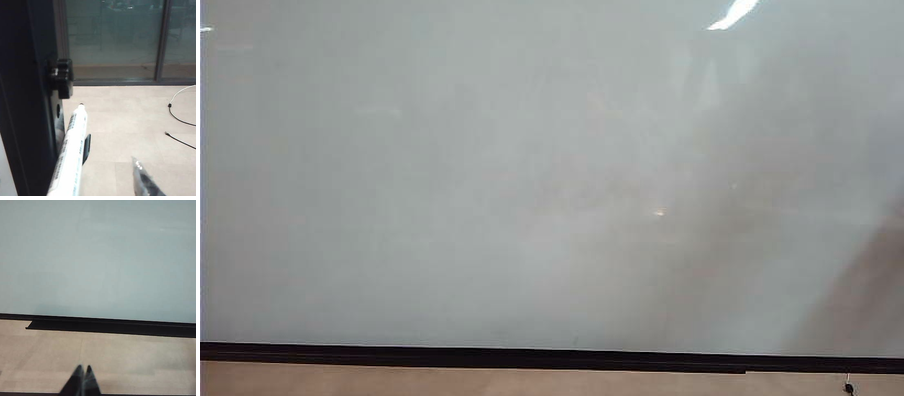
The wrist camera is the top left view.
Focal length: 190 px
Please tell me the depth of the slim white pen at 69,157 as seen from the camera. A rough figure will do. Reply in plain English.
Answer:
Depth: 11 cm.
